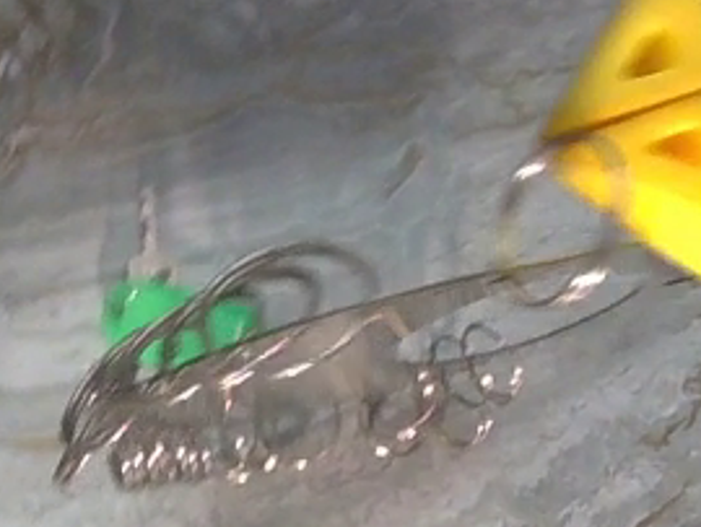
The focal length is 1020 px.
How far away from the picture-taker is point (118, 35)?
1.008ft

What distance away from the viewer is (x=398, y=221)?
1.036 ft

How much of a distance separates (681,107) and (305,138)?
0.201 metres

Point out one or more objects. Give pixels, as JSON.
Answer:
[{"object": "keyring", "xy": [325, 367]}]

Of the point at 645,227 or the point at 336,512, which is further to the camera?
the point at 336,512

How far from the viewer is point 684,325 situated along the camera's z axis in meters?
0.338

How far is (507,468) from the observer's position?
296 millimetres

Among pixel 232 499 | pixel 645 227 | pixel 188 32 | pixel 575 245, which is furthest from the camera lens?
pixel 575 245

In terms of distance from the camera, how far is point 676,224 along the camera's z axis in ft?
0.424

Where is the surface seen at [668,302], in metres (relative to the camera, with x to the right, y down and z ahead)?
(0.106, 0.013, 0.340)

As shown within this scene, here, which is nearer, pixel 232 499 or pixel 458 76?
pixel 232 499

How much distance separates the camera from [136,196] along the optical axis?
0.289m

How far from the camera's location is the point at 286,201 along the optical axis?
1.001 ft

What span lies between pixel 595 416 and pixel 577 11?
0.506ft

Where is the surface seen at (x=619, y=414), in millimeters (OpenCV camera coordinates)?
(83, 47, 316)

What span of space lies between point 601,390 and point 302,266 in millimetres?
101

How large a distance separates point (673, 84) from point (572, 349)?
0.674 ft

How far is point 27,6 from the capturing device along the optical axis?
0.300 m
